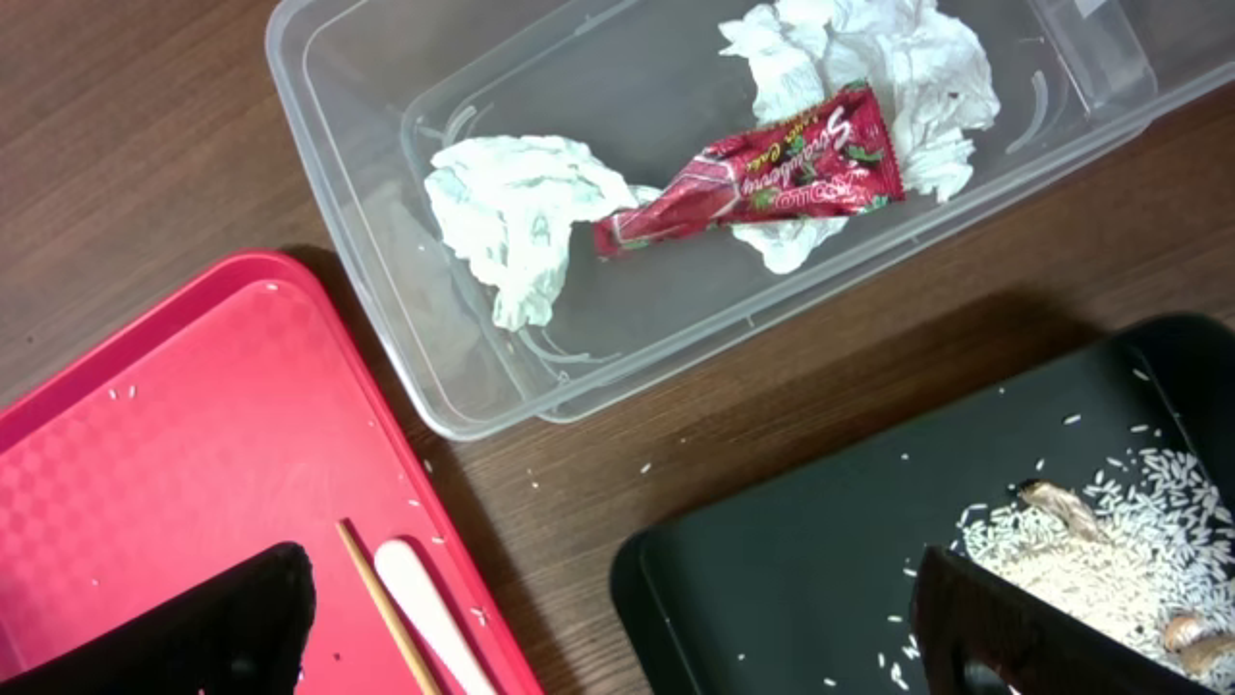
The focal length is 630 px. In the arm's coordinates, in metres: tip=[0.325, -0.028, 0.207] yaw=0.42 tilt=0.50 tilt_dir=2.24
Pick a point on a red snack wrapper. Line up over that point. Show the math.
Red snack wrapper: at (807, 166)
Spot straight below the gripper: (672, 440)
Offset right in the image ≈ 0.060 m
Offset up in the image ≈ 0.122 m
Image right, in the arm's axes = (cos(yaw), sin(yaw)) = (cos(0.42), sin(0.42)) = (0.913, 0.408)
Image up, in the arm's axes = (-sin(yaw), cos(yaw)) = (-0.408, 0.913)
Move = offset right × image right + offset up × image up = 0.060 × (0.913, 0.408) + 0.122 × (-0.408, 0.913) = (0.005, 0.136) m
Target = tip + move = (0.325, -0.028) + (0.005, 0.136) = (0.330, 0.108) m
Length of the move = √(0.005² + 0.136²) = 0.136 m
Lined up before the move (within 0.02 m)? 0.136 ≥ 0.02, so no
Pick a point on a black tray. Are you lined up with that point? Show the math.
Black tray: at (761, 587)
Spot straight below the gripper: (672, 440)
Offset right in the image ≈ 0.042 m
Offset up in the image ≈ -0.069 m
Image right, in the arm's axes = (cos(yaw), sin(yaw)) = (cos(0.42), sin(0.42)) = (0.913, 0.408)
Image up, in the arm's axes = (-sin(yaw), cos(yaw)) = (-0.408, 0.913)
Move = offset right × image right + offset up × image up = 0.042 × (0.913, 0.408) + (-0.069) × (-0.408, 0.913) = (0.066, -0.046) m
Target = tip + move = (0.325, -0.028) + (0.066, -0.046) = (0.391, -0.074) m
Length of the move = √(0.066² + (-0.046)²) = 0.080 m
Lined up (within 0.02 m)? 0.080 ≥ 0.02, so no
